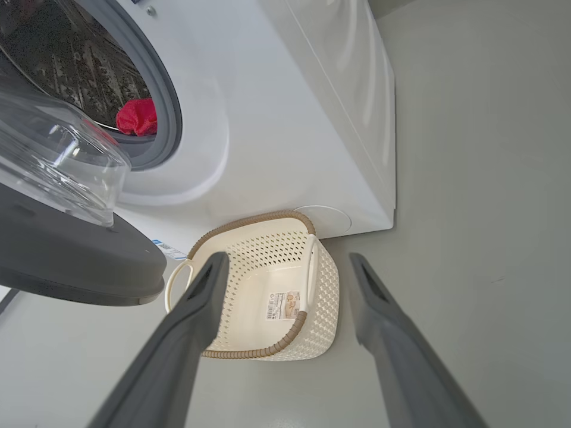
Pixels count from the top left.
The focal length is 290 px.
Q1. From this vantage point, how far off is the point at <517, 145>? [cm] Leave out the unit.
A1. 50.0

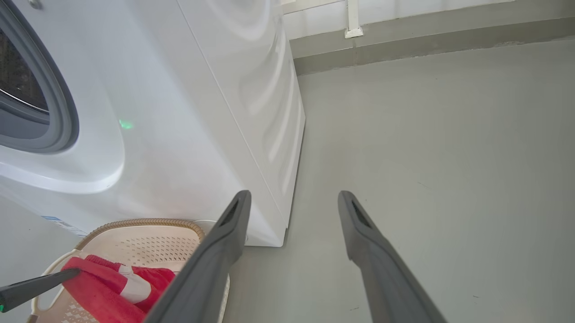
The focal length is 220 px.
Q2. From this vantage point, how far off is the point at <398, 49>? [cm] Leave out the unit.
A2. 85.9

